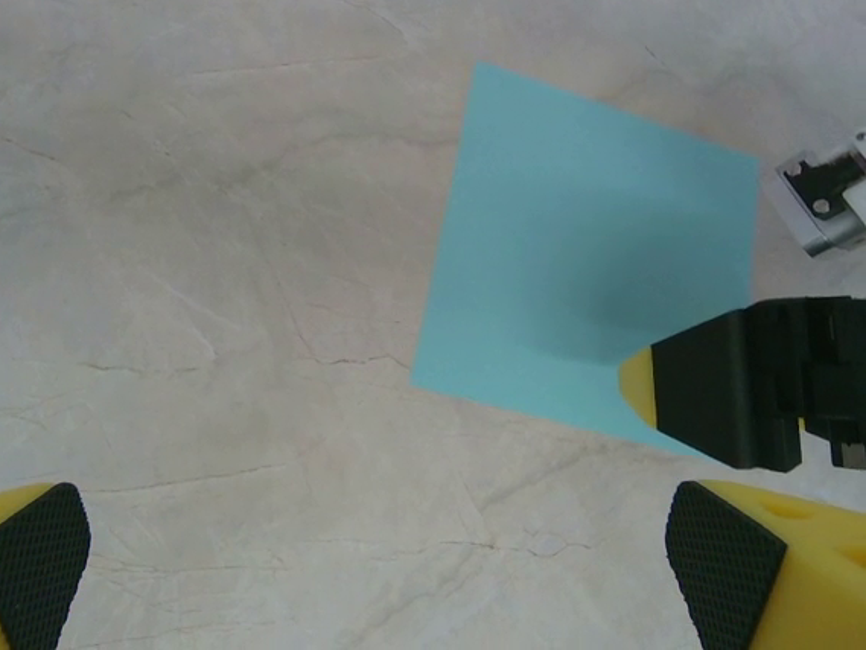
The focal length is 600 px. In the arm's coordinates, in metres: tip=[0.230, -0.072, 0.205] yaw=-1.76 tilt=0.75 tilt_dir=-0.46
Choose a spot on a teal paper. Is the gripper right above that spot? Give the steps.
Teal paper: at (597, 238)
Going straight down, the gripper lands at: (273, 470)
Error right in the image ≈ 0.174 m
Error up in the image ≈ 0.121 m
Image right, in the arm's axes = (cos(yaw), sin(yaw)) = (cos(-1.76), sin(-1.76)) = (-0.188, -0.982)
Image up, in the arm's axes = (-sin(yaw), cos(yaw)) = (0.982, -0.188)
Move = error right × image right + error up × image up = 0.174 × (-0.188, -0.982) + 0.121 × (0.982, -0.188) = (0.086, -0.194) m
New position = tip + move = (0.230, -0.072) + (0.086, -0.194) = (0.316, -0.266) m
Length of the move = √(0.086² + (-0.194)²) = 0.212 m
Lined up (within 0.02 m)? 0.212 ≥ 0.02, so no
